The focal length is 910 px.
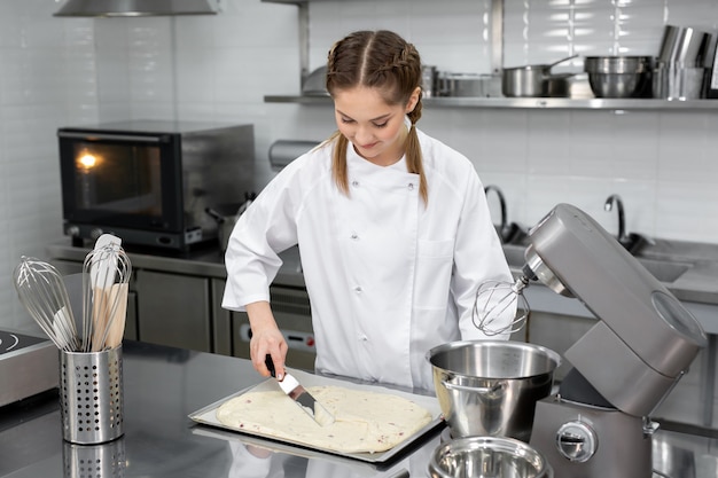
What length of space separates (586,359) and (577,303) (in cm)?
181

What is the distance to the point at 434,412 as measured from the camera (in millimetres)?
1830

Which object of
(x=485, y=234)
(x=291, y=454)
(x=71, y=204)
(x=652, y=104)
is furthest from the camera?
(x=71, y=204)

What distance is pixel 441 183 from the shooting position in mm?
2154

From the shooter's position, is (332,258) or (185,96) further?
(185,96)

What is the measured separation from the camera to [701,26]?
334 centimetres

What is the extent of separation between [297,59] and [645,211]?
5.63 ft

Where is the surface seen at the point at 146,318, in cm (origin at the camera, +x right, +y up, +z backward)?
(-92, -34, -391)

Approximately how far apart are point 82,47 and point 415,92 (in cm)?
290

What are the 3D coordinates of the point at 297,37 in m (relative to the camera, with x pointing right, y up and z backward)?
(-0.28, 0.93, -4.20)

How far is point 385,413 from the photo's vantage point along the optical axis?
1.79 meters

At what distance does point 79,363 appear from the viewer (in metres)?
1.69

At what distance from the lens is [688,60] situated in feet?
10.6

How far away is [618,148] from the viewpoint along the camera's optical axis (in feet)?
11.7

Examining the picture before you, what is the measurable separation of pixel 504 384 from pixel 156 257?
2589 mm

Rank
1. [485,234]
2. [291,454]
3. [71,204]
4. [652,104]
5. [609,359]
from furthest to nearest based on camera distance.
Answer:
[71,204] → [652,104] → [485,234] → [291,454] → [609,359]

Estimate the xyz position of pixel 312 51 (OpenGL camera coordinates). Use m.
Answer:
(-0.21, 0.87, -4.17)

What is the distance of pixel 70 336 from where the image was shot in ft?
5.59

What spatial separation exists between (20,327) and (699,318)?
3012mm

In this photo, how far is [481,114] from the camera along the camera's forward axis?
3.83 metres

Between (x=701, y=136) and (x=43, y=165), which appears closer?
(x=701, y=136)

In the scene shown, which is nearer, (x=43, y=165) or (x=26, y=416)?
(x=26, y=416)

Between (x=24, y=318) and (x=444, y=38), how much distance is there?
2.34 meters
